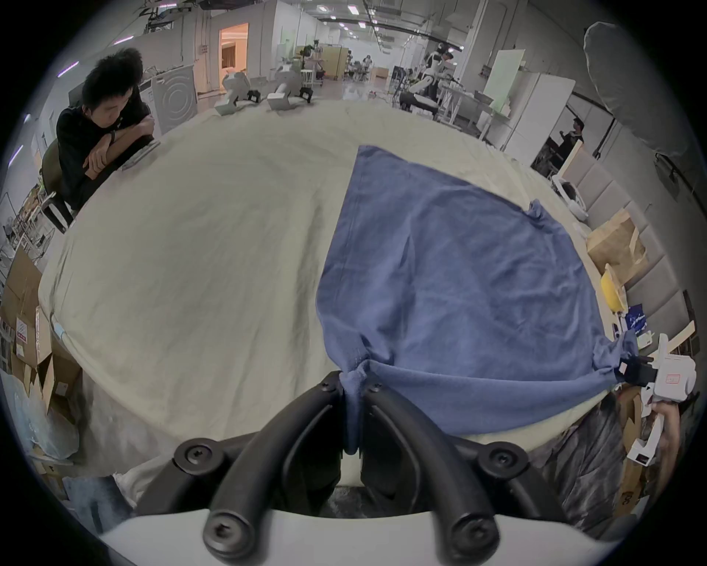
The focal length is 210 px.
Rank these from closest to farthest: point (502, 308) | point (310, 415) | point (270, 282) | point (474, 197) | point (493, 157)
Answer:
point (310, 415)
point (270, 282)
point (502, 308)
point (474, 197)
point (493, 157)

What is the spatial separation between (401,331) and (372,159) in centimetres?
31.2

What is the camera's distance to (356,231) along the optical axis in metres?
0.235

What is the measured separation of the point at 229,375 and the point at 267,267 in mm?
106

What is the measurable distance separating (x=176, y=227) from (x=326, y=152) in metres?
0.283

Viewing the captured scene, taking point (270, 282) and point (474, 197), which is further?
point (474, 197)

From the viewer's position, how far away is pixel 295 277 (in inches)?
7.63

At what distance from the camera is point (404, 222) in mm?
257

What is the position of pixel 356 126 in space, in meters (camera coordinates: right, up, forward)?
(0.010, 0.420, 0.457)

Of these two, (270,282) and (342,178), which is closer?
(270,282)

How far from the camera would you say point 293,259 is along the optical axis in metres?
0.204

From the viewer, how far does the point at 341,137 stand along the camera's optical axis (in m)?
0.391

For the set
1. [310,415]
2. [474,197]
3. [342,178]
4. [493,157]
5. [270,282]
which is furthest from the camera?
[493,157]

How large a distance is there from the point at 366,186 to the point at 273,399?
0.290 meters

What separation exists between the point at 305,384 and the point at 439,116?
14.428 feet

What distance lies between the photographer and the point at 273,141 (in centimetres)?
34.7

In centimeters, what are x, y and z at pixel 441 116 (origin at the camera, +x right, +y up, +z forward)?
(160.5, 305.5, 279.4)

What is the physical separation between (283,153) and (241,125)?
0.278 metres

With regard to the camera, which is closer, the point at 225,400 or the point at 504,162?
the point at 225,400

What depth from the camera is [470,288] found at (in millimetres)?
221

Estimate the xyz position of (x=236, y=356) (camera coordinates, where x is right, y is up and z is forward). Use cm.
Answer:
(-9.6, -5.9, 14.8)

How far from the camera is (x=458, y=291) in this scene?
0.215m

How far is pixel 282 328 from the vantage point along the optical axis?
16.8cm
